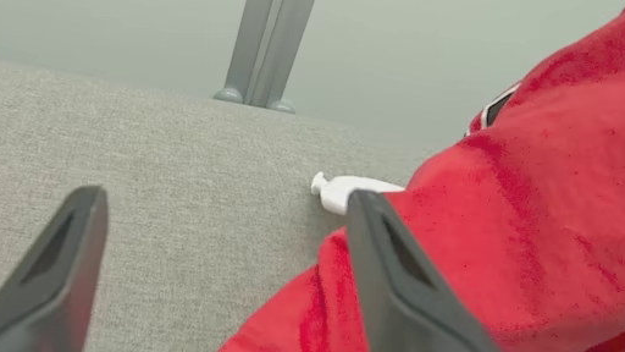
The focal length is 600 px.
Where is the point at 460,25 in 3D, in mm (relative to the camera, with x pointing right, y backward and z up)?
(184, -793, 191)

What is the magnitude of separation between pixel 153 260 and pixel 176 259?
0.038 feet

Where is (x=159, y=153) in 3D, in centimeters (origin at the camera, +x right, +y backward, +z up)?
(-9.1, -34.8, 1.4)

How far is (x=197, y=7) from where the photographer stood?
2.343 ft

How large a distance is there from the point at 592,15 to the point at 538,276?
0.722m

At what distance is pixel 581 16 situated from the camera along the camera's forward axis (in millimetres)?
823

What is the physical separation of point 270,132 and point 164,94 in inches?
3.37

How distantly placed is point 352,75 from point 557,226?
0.614 m

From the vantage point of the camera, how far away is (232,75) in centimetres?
77.3

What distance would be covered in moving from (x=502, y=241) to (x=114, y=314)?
14.9 cm

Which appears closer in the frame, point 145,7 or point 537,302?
point 537,302

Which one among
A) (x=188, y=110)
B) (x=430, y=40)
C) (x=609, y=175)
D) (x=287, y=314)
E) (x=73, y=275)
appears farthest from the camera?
(x=430, y=40)

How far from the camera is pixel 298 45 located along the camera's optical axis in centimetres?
76.1

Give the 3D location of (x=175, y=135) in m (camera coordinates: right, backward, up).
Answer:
(-0.087, -0.374, 0.027)

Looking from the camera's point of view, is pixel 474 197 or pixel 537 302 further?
pixel 474 197

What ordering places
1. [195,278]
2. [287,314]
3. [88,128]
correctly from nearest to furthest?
[287,314]
[195,278]
[88,128]

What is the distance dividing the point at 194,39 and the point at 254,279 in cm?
51.9

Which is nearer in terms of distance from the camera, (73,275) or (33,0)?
(73,275)

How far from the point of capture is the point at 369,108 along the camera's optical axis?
0.832 meters

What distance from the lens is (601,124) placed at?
0.201m

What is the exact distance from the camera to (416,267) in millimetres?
90

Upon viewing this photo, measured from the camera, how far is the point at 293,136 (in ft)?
1.435

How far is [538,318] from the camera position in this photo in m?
0.201
